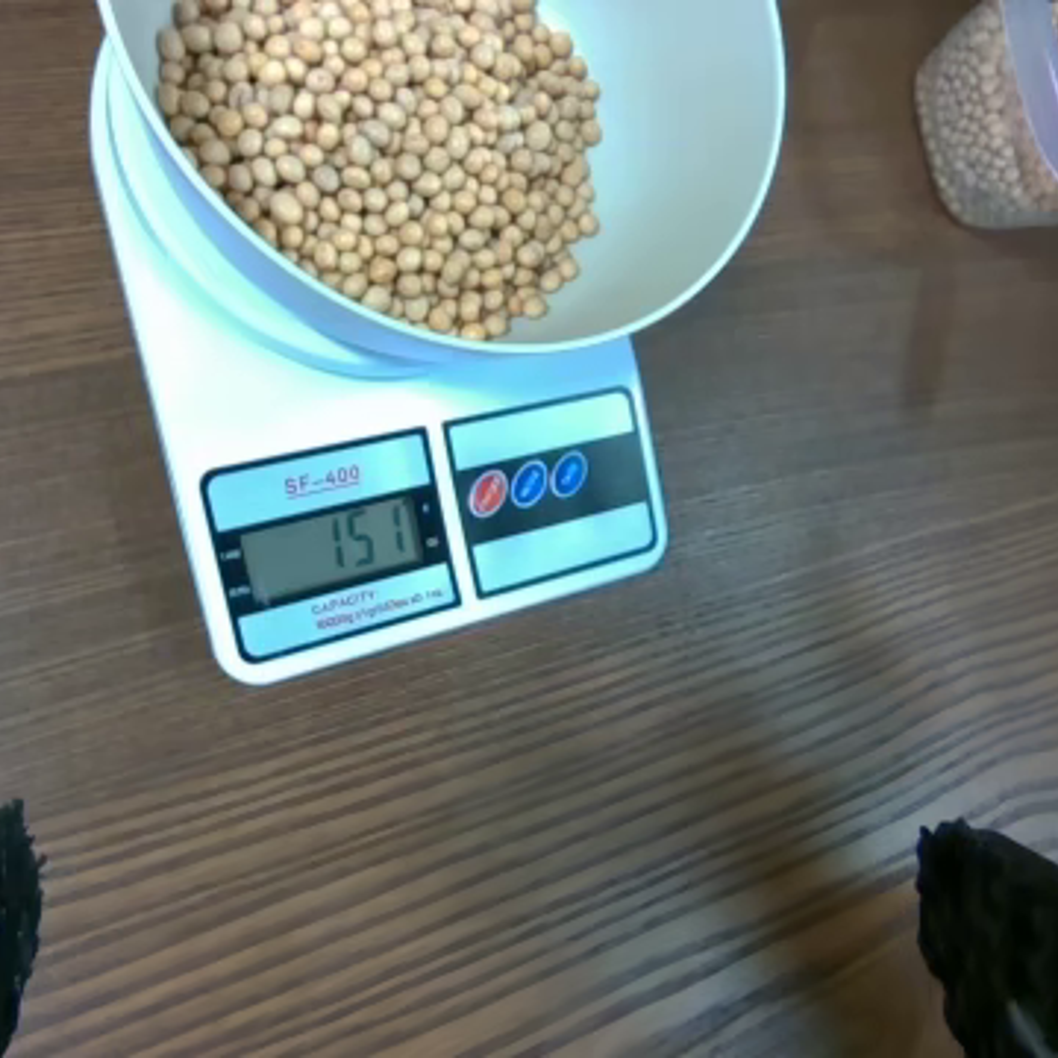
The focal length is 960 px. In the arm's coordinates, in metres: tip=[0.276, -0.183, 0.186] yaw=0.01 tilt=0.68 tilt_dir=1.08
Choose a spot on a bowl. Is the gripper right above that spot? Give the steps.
Bowl: at (686, 57)
Going straight down, the gripper lands at: (252, 727)
Offset right in the image ≈ 0.102 m
Offset up in the image ≈ 0.190 m
Image right, in the arm's axes = (cos(yaw), sin(yaw)) = (cos(0.01), sin(0.01)) = (1.000, 0.010)
Image up, in the arm's axes = (-sin(yaw), cos(yaw)) = (-0.010, 1.000)
Move = offset right × image right + offset up × image up = 0.102 × (1.000, 0.010) + 0.190 × (-0.010, 1.000) = (0.100, 0.191) m
Target = tip + move = (0.276, -0.183) + (0.100, 0.191) = (0.376, 0.008) m
Length of the move = √(0.100² + 0.191²) = 0.216 m
Lined up (within 0.02 m)? 0.216 ≥ 0.02, so no
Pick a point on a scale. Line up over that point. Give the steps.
Scale: at (412, 498)
Going straight down, the gripper lands at: (252, 727)
Offset right in the image ≈ 0.042 m
Offset up in the image ≈ 0.068 m
Image right, in the arm's axes = (cos(yaw), sin(yaw)) = (cos(0.01), sin(0.01)) = (1.000, 0.010)
Image up, in the arm's axes = (-sin(yaw), cos(yaw)) = (-0.010, 1.000)
Move = offset right × image right + offset up × image up = 0.042 × (1.000, 0.010) + 0.068 × (-0.010, 1.000) = (0.041, 0.068) m
Target = tip + move = (0.276, -0.183) + (0.041, 0.068) = (0.317, -0.115) m
Length of the move = √(0.041² + 0.068²) = 0.079 m
Lined up already (within 0.02 m)? 0.079 ≥ 0.02, so no
